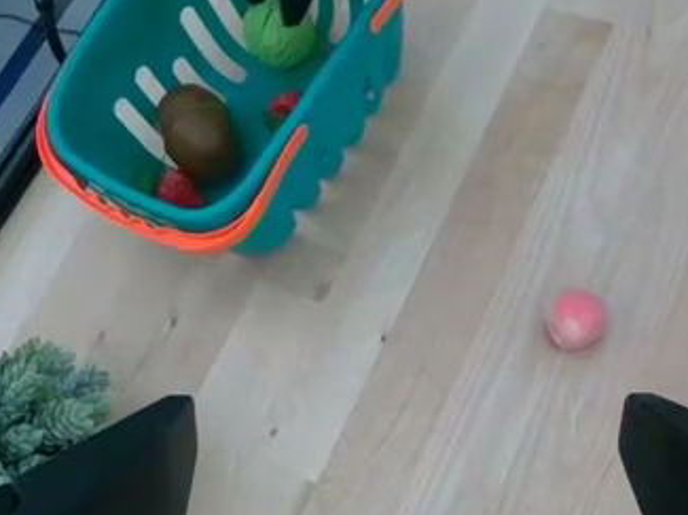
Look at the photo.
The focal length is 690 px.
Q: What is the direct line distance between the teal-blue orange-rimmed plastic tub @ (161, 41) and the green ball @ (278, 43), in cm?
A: 7.6
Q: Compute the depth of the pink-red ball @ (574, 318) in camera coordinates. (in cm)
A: 36.4
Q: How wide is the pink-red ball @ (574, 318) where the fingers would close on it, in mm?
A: 31
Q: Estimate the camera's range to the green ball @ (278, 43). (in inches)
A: 18.1
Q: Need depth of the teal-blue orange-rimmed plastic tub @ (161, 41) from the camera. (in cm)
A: 44.7
